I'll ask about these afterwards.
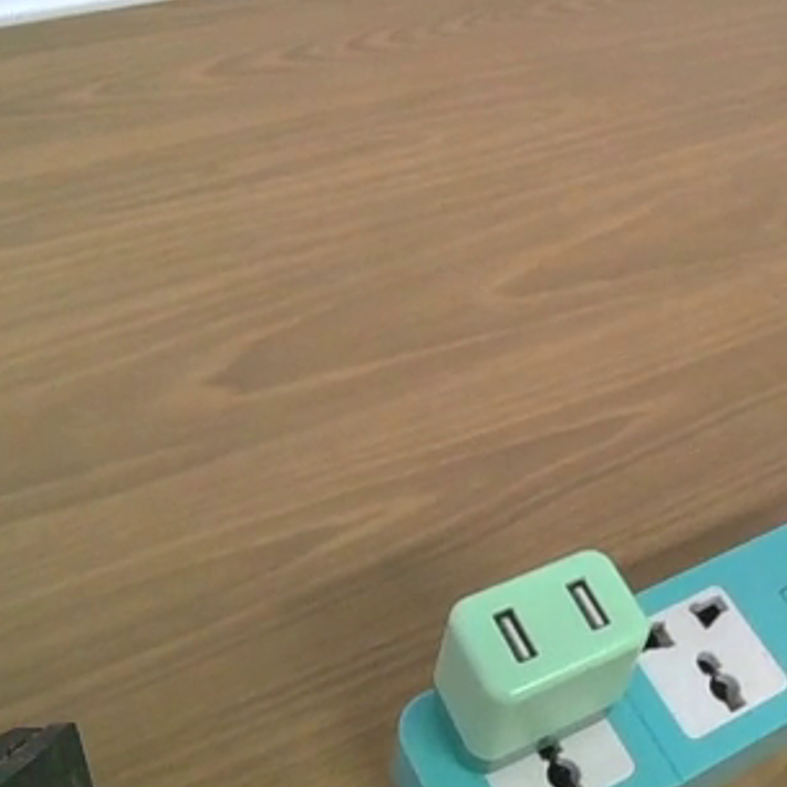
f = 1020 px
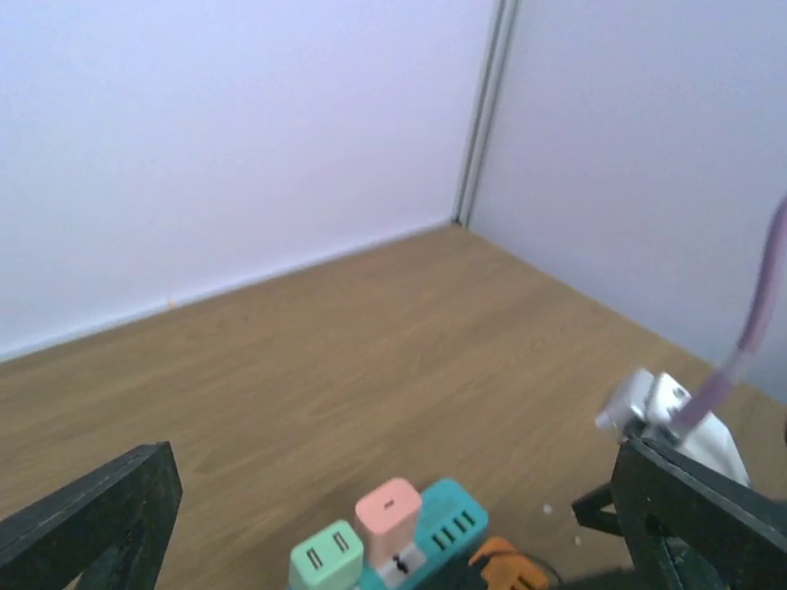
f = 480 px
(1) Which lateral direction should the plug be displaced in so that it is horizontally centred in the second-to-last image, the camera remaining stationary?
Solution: left
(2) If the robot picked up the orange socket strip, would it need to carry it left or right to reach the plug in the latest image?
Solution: left
